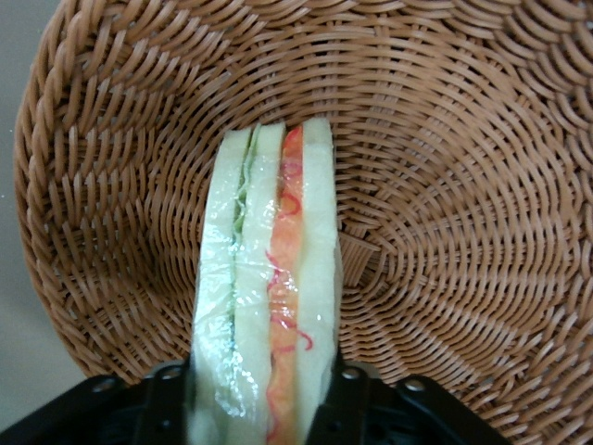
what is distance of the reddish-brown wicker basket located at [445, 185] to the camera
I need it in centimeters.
16.6 centimetres.
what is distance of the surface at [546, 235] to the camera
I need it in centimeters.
16.9 centimetres.
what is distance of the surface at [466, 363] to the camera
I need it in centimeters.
20.2 centimetres.
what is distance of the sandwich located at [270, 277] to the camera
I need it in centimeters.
12.1 centimetres.
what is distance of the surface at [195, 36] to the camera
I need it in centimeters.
14.6 centimetres.
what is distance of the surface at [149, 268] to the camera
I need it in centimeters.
20.8 centimetres.
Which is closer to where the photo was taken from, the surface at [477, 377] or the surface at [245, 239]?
The surface at [245, 239].
